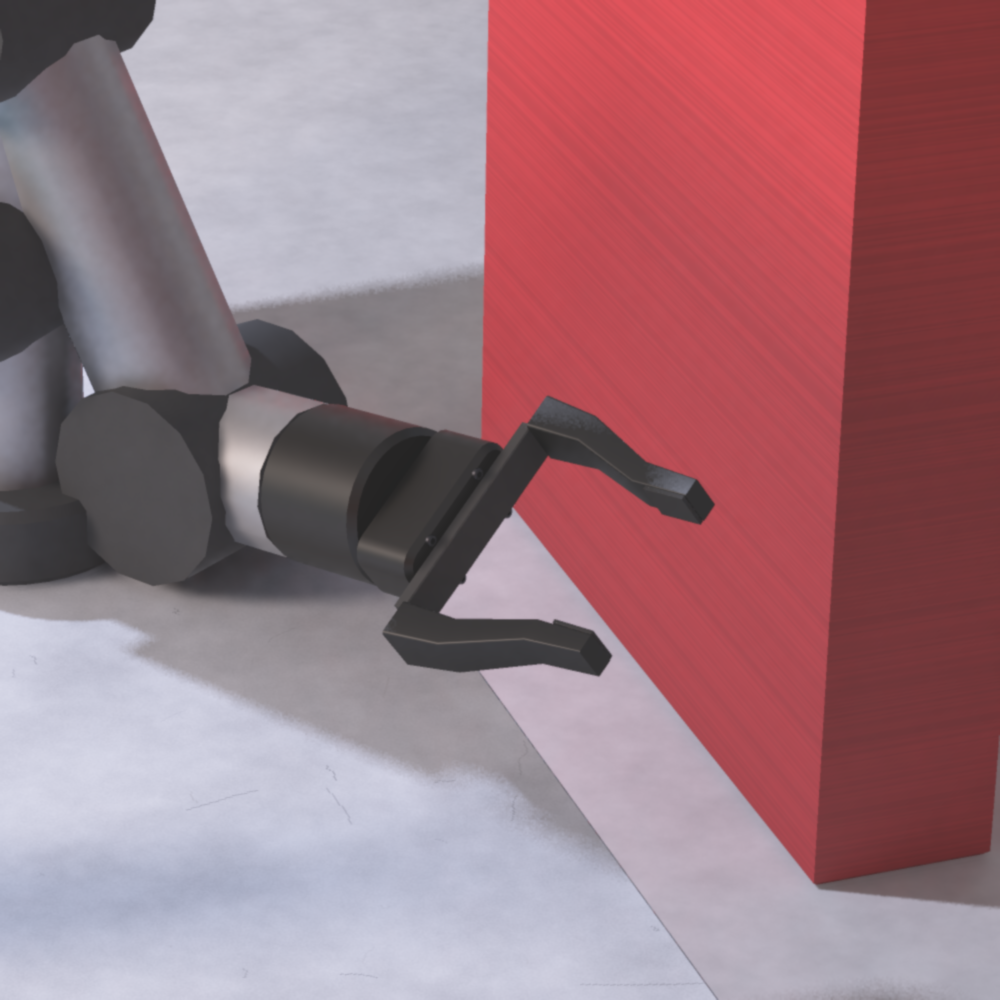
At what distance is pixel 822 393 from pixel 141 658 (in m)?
1.07

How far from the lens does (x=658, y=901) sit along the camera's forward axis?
9.288ft

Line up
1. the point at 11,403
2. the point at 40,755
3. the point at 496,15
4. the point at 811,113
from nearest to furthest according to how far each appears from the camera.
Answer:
the point at 40,755 → the point at 11,403 → the point at 811,113 → the point at 496,15

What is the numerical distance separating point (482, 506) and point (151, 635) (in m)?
0.16

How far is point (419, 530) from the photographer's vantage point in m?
1.65

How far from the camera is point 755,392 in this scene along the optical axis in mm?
2820

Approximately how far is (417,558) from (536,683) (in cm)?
145.1

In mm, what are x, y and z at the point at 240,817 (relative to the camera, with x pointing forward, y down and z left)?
(1605, 122, 99)

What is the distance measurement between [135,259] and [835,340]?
40.70 inches

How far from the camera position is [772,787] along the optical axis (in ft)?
9.49

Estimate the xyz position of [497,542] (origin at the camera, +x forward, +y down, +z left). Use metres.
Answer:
(3.296, 0.033, 0.002)

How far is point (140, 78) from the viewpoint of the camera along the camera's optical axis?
4.18m

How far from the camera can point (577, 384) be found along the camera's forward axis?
3156 mm

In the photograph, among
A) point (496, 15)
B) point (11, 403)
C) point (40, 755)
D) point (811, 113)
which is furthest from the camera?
point (496, 15)

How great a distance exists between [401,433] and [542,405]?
58mm

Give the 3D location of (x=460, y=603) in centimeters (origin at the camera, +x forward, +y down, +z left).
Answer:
(320.5, 7.9, 3.0)

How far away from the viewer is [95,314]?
5.647 feet

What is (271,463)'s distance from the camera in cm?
170.0

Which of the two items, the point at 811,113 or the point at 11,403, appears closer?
the point at 11,403

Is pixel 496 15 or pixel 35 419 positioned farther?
pixel 496 15

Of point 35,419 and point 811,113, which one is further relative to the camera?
point 811,113

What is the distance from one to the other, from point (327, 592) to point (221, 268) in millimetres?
2017

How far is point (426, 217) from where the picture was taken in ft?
12.71
